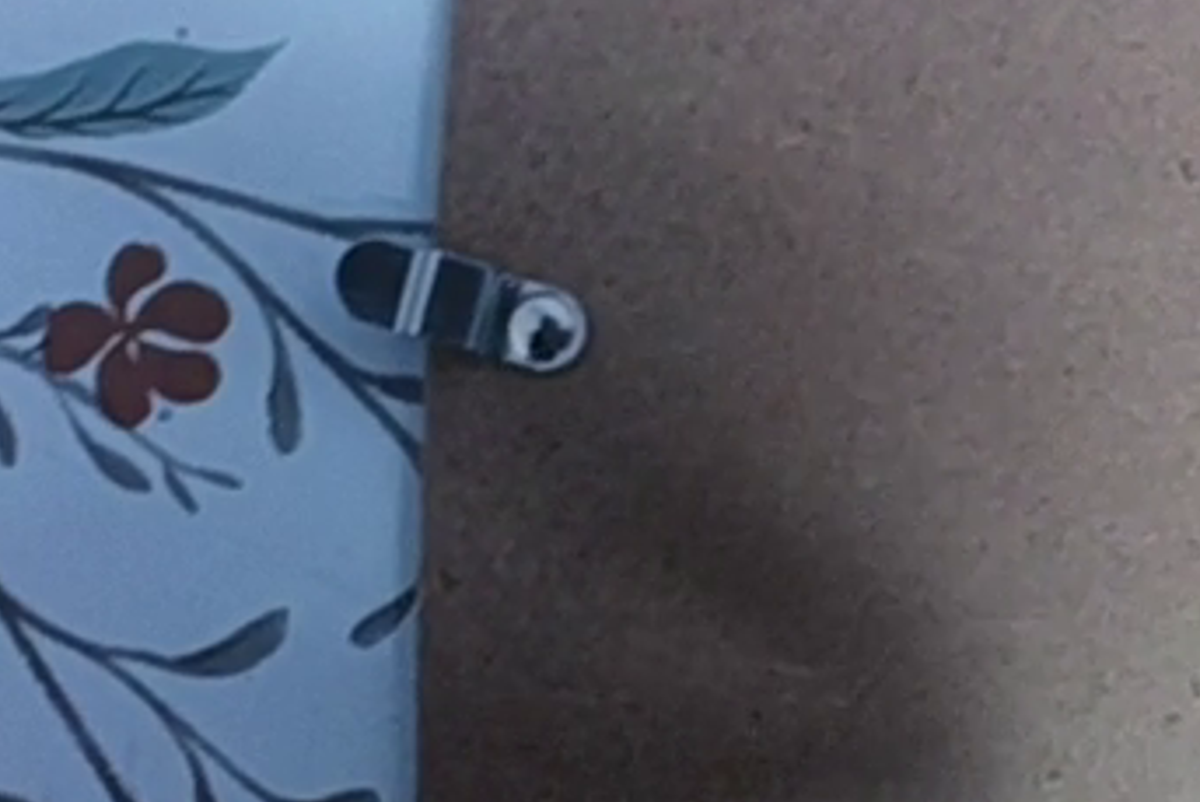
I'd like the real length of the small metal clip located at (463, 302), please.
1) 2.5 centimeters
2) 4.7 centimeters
1
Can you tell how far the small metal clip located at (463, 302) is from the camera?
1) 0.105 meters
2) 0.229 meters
1
